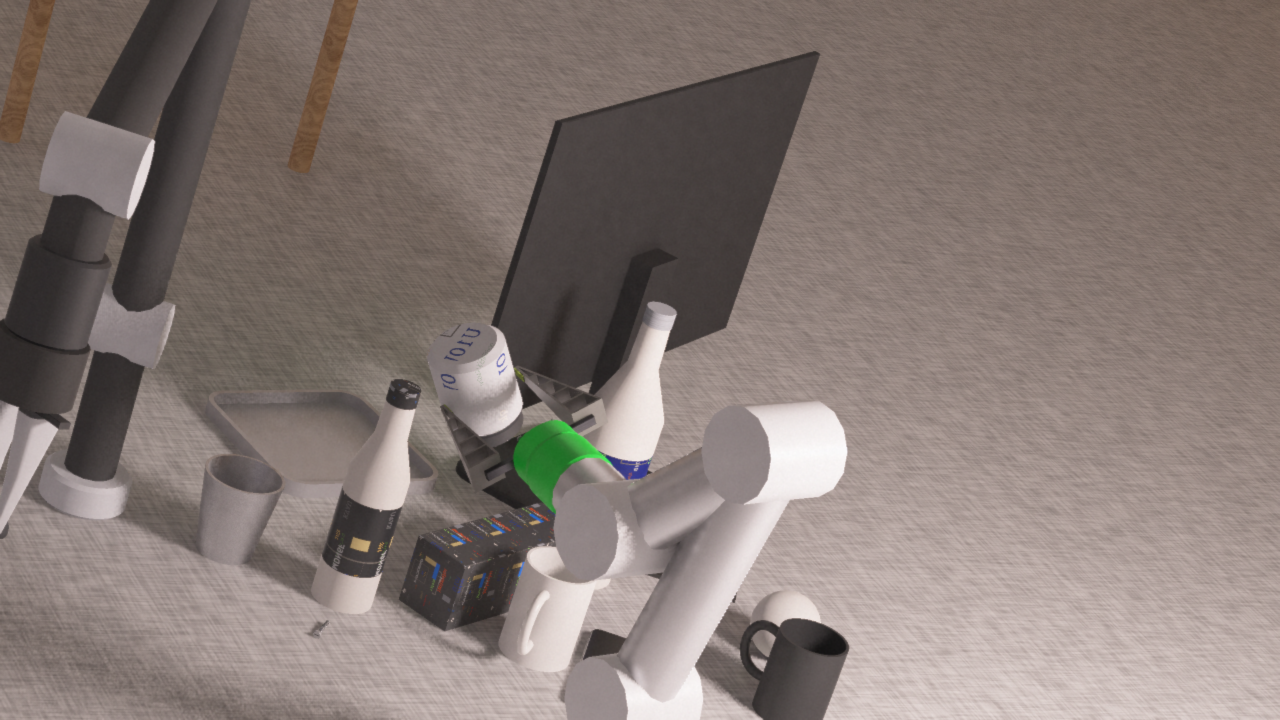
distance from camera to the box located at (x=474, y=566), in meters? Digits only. 3.31
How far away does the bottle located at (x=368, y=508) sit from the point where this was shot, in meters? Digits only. 3.26
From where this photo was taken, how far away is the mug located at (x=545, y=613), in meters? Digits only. 3.29
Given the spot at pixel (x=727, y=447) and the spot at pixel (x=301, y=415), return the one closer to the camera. spot at pixel (x=727, y=447)
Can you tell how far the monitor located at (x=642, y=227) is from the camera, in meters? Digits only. 3.57
